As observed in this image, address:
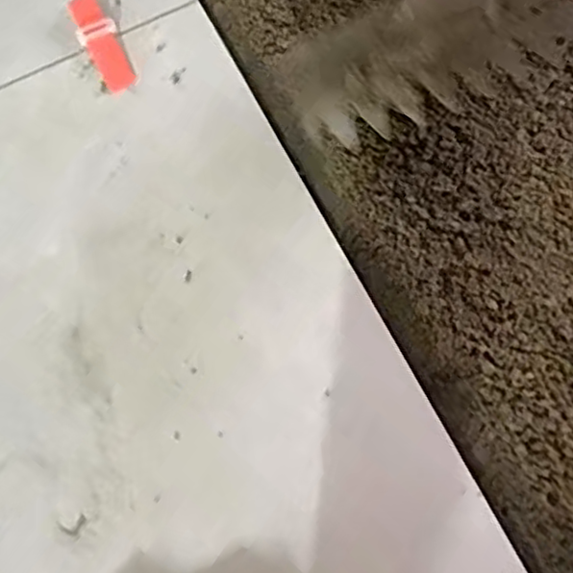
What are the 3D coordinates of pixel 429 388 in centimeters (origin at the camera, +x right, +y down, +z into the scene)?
(9.1, 5.9, 45.9)

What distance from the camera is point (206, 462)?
445 mm

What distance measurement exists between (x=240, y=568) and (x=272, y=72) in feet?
1.063

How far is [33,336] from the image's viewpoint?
46.2 centimetres

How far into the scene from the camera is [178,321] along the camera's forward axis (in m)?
0.461

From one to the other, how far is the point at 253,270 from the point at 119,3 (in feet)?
0.792

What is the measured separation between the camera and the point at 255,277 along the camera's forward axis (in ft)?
1.525

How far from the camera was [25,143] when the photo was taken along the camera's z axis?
482mm

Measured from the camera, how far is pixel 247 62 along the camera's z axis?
49.8 cm

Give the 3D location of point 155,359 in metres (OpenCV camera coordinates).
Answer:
(-0.085, 0.042, 0.457)

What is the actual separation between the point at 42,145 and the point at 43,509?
236 mm

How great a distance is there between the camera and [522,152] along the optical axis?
480 millimetres

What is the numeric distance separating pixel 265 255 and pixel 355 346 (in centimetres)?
8.3

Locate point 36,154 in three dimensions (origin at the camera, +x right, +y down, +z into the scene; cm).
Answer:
(-18.3, -9.8, 48.0)

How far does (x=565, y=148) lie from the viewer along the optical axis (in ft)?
1.571

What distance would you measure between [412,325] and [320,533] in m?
0.134

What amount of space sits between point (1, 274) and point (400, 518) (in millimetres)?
297

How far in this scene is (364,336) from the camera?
0.456m
